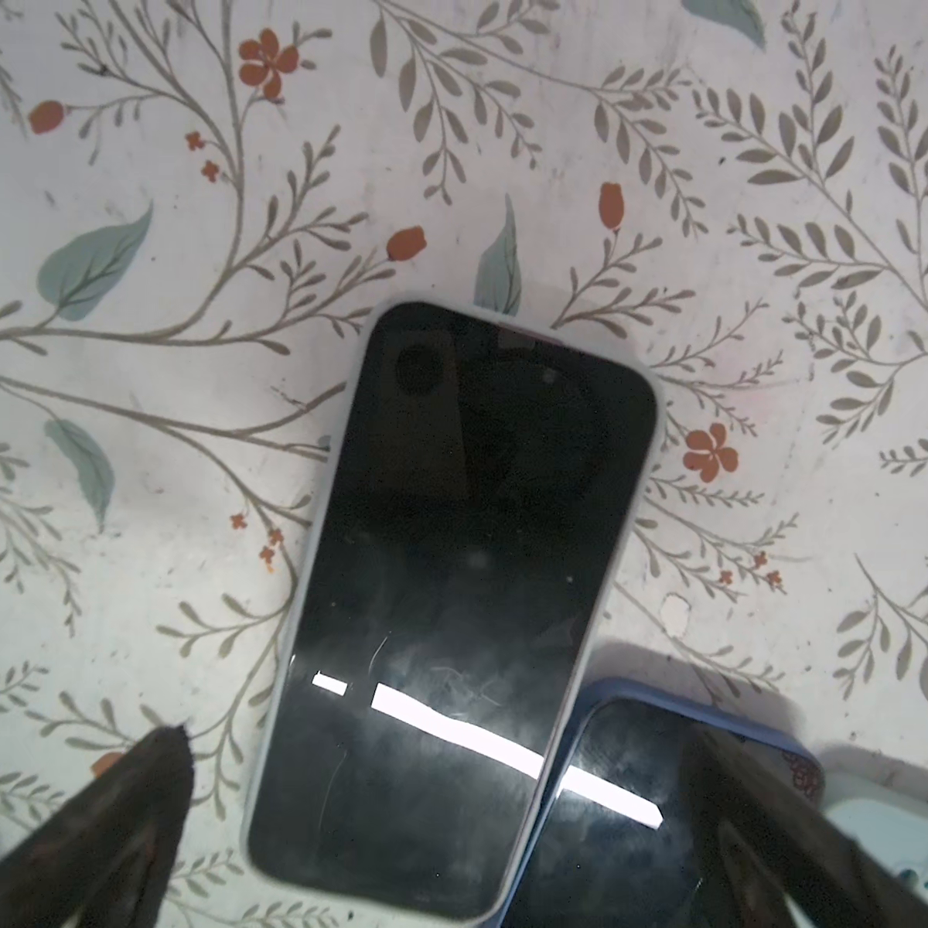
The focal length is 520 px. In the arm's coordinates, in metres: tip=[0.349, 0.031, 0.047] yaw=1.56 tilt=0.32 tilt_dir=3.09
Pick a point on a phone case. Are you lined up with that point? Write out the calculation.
Phone case: at (513, 323)
Spot straight below the gripper: (429, 655)
Error right in the picture: about 0.019 m
Error up in the picture: about 0.075 m
Picture right, in the arm's axes = (cos(yaw), sin(yaw)) = (cos(1.56), sin(1.56)) = (0.011, 1.000)
Picture up, in the arm's axes = (-sin(yaw), cos(yaw)) = (-1.000, 0.011)
Move = error right * picture right + error up * picture up = 0.019 * (0.011, 1.000) + 0.075 * (-1.000, 0.011) = (-0.075, 0.020) m
New position = tip + move = (0.349, 0.031) + (-0.075, 0.020) = (0.274, 0.051) m
Length of the move = sqrt((-0.075)^2 + 0.020^2) = 0.078 m
Lined up (within 0.02 m)? 0.078 >= 0.02, so no
